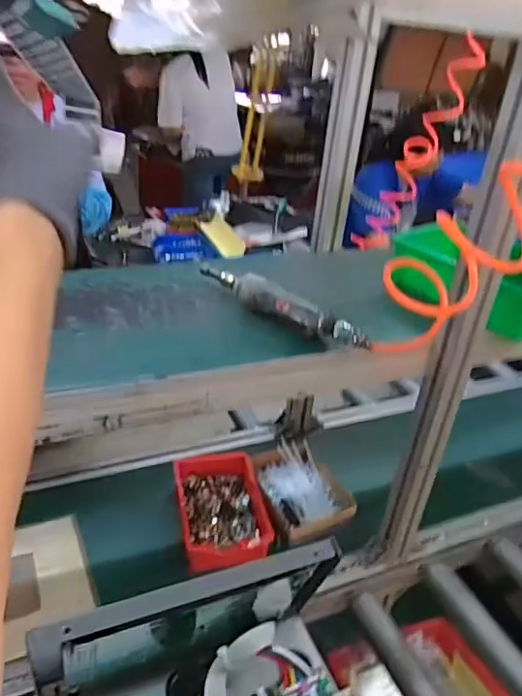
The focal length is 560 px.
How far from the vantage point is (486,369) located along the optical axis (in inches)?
57.66

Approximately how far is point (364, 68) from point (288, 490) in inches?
27.38

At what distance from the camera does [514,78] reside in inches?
22.35

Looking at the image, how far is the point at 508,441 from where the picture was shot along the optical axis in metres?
1.824

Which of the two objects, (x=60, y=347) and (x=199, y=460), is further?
(x=199, y=460)

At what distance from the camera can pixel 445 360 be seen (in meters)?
0.710

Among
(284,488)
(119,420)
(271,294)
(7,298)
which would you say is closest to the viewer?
(7,298)

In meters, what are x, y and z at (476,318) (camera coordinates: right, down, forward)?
(0.266, -0.036, 0.684)

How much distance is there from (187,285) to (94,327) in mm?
166

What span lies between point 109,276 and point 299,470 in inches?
19.29

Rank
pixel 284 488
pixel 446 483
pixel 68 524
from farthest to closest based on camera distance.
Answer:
1. pixel 446 483
2. pixel 284 488
3. pixel 68 524

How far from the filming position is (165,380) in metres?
0.597

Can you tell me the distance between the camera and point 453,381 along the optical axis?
0.722 meters

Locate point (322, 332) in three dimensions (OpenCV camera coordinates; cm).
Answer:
(7.4, -1.8, 67.2)

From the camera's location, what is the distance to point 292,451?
3.433 ft

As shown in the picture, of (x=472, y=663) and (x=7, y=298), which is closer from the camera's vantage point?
(x=7, y=298)

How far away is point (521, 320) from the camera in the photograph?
0.721 metres

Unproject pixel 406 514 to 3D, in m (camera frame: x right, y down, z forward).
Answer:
(0.222, 0.254, 0.851)

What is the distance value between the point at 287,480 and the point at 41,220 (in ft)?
2.545

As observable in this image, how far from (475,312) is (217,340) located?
317 mm

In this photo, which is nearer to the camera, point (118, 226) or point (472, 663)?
point (472, 663)

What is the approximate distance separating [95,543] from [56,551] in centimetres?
6.7

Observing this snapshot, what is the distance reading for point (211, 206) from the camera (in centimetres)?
213.9
